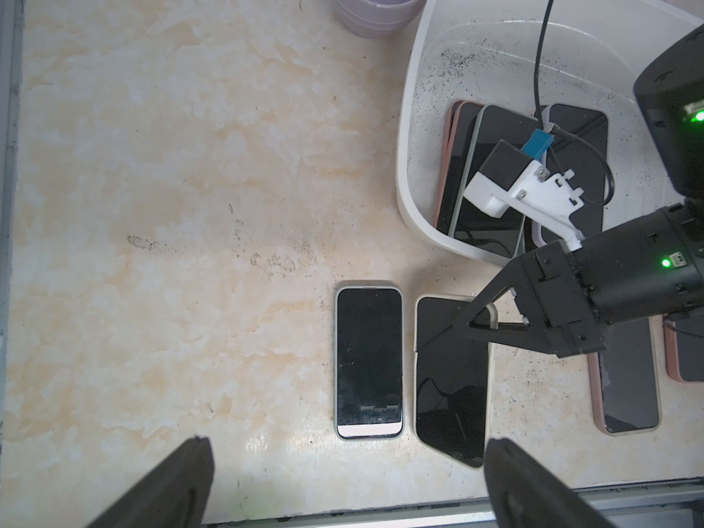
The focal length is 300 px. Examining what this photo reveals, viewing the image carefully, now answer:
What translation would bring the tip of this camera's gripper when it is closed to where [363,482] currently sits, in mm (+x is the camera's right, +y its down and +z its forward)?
(16, 157, 203)

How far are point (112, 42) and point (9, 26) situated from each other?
0.306 feet

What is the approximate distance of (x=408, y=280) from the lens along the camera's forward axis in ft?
1.074

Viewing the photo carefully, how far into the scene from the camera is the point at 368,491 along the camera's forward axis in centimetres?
29.6

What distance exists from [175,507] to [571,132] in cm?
42.9

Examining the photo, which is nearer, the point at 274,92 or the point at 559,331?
the point at 559,331

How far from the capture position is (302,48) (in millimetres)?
338

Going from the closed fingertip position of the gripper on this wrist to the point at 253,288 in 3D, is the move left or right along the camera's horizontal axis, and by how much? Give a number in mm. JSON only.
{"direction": "left", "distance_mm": 98}

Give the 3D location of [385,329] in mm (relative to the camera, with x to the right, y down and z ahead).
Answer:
(35, 65, 310)

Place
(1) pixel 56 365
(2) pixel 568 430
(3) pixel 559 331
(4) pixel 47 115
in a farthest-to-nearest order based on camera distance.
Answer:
(2) pixel 568 430
(4) pixel 47 115
(1) pixel 56 365
(3) pixel 559 331

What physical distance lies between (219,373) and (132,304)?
108 millimetres

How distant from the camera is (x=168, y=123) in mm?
306

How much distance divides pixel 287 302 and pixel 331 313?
0.048 m

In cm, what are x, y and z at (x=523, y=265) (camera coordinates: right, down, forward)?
(12.0, 0.2, 21.4)

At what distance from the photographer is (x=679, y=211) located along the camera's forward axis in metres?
0.175

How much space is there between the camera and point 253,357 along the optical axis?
0.294 metres

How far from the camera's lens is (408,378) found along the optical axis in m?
0.314

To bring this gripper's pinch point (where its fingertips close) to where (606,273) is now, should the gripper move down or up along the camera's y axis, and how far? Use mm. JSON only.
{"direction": "up", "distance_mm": 48}

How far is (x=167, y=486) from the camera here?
0.066m

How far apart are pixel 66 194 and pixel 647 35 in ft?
2.084

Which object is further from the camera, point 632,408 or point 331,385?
point 632,408

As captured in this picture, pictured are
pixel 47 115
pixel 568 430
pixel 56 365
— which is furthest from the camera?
pixel 568 430

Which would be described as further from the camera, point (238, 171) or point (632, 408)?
point (632, 408)

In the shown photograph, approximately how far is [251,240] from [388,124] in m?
0.195

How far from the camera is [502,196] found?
22.4 cm

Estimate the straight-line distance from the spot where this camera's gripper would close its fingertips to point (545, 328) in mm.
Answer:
176

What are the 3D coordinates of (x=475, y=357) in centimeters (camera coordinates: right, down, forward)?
(13.1, 9.4, 31.9)
